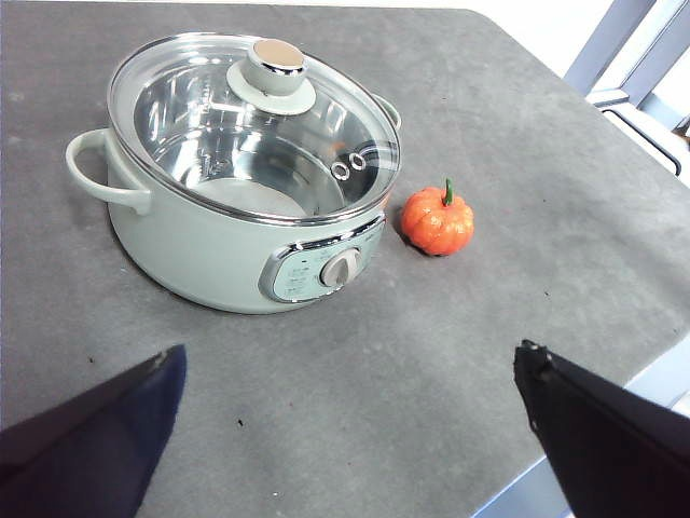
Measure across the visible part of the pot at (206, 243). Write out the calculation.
Actual size ≈ 23.7 cm
Edge pixels: (107, 92), (371, 251)
Size in pixels = √((371 - 107)² + (251 - 92)²) = 308 px
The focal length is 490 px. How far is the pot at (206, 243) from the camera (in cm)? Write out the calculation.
Depth = focal length · actual size / size in pixels = 490 · 23.7 / 308 = 37.7 cm
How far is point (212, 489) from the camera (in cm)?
34.9
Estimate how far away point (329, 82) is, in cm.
49.1
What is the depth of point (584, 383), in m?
0.10
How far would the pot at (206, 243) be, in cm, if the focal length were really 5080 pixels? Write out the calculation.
Depth = focal length · actual size / size in pixels = 5080 · 23.7 / 308 = 390.9 cm
